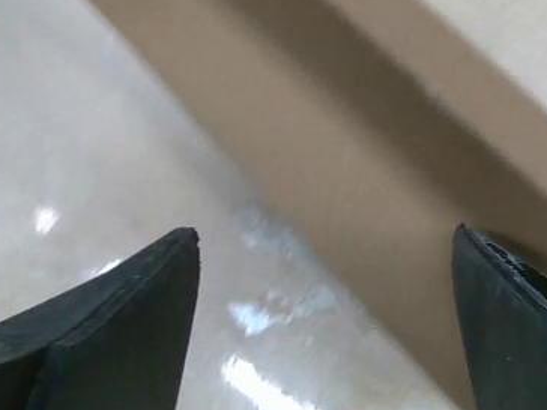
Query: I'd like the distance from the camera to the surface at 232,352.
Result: 33.6 centimetres
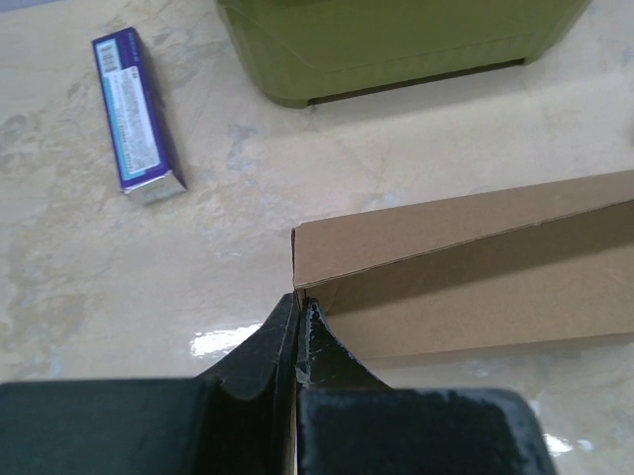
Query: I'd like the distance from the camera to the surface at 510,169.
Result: 37.5 centimetres
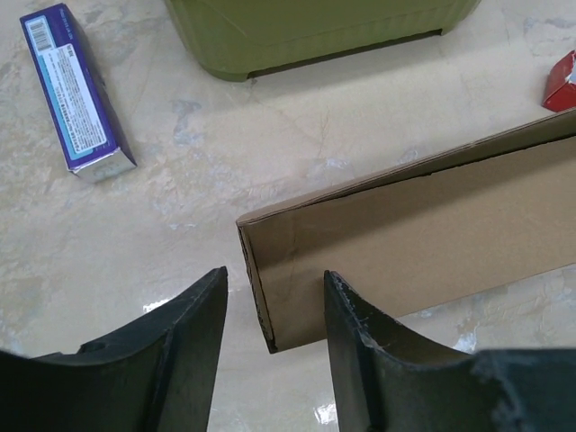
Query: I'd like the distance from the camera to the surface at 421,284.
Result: 16.3 centimetres
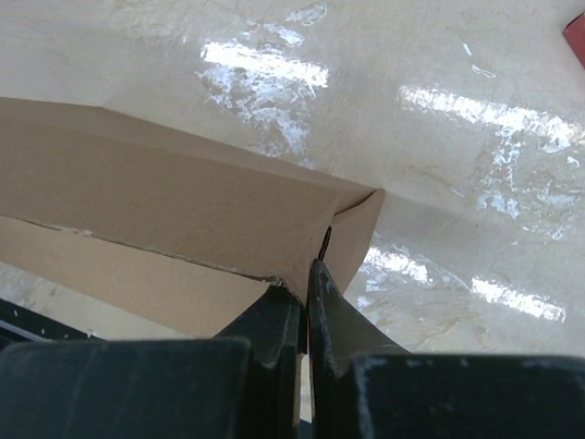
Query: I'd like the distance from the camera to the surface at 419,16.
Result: 29.4 centimetres
